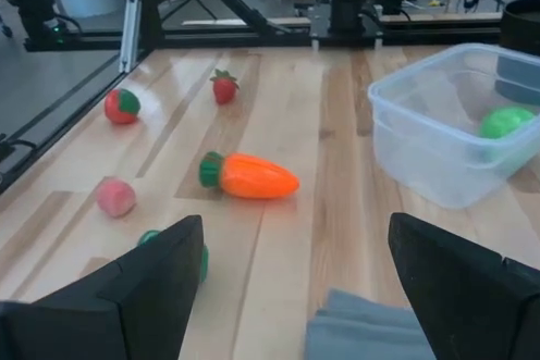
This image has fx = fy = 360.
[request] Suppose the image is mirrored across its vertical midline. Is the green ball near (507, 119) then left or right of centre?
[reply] left
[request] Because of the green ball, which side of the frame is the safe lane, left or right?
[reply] left
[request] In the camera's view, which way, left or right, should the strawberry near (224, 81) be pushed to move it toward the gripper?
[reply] right
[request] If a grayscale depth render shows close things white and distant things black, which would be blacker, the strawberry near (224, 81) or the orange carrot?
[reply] the strawberry
